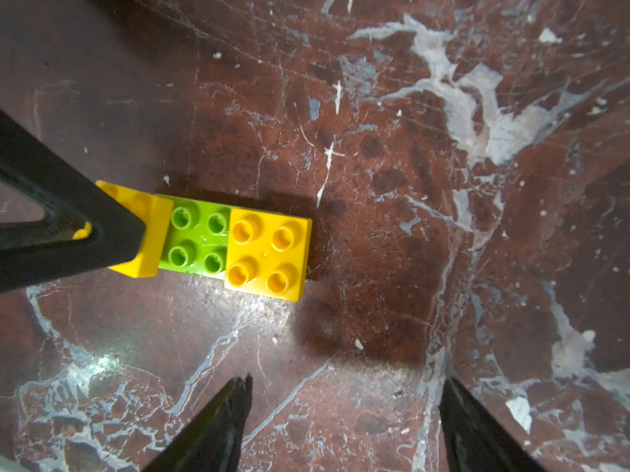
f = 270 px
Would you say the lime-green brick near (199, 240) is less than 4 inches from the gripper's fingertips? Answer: Yep
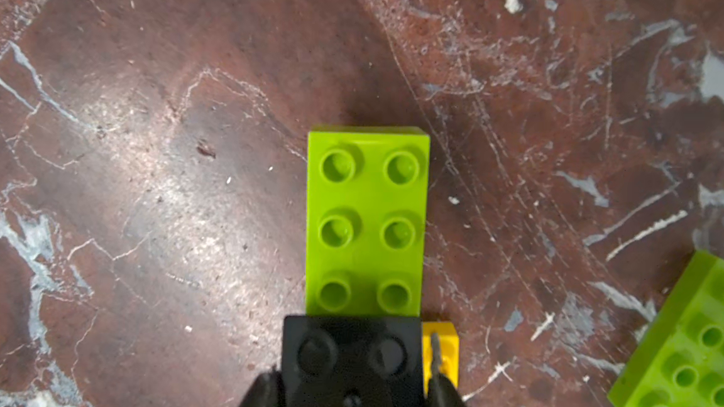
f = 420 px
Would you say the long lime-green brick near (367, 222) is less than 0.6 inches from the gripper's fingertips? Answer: Nope
